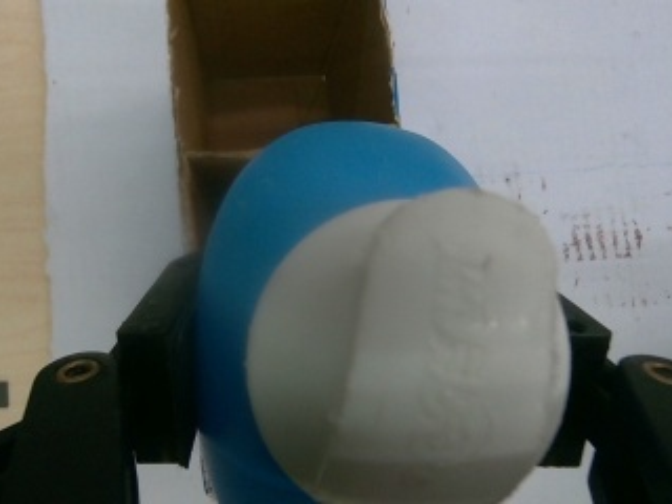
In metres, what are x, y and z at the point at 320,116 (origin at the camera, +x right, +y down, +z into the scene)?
(-0.013, -0.107, 0.360)

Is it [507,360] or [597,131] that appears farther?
[597,131]

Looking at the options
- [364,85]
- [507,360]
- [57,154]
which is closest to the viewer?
[507,360]

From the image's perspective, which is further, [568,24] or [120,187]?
[568,24]

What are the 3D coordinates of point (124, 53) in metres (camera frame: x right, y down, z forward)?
(-0.169, -0.159, 0.350)

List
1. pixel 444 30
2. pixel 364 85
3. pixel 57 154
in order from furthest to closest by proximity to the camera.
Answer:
pixel 444 30, pixel 57 154, pixel 364 85

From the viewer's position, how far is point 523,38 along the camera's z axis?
398mm

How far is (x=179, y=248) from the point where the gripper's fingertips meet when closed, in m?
0.268

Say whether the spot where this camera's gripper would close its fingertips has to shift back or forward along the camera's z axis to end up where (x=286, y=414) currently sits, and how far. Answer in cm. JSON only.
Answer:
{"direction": "back", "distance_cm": 5.4}

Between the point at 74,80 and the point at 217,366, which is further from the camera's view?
the point at 74,80

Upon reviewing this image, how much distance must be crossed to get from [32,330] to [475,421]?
389mm

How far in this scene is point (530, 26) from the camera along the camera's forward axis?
39.9cm

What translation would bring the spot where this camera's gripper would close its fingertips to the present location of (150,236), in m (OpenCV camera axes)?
(-0.147, -0.020, 0.235)

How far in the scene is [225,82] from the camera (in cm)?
34.6

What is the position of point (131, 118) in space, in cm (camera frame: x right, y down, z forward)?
(-16.3, -10.6, 34.9)

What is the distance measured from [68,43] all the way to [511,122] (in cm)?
36.7

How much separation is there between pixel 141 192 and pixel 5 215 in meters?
0.113

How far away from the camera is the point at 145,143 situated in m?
0.350

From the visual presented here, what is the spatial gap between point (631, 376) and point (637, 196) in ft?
1.325

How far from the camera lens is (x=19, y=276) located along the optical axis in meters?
0.343

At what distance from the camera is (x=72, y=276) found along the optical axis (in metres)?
0.339

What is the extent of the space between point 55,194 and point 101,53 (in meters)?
0.118

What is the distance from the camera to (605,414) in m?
0.076

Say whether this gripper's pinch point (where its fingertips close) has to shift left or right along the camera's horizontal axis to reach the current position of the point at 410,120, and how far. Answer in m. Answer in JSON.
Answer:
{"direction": "right", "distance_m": 0.061}

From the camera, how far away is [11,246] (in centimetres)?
34.2

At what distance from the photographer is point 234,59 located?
1.030 ft

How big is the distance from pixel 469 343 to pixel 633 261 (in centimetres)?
42.2
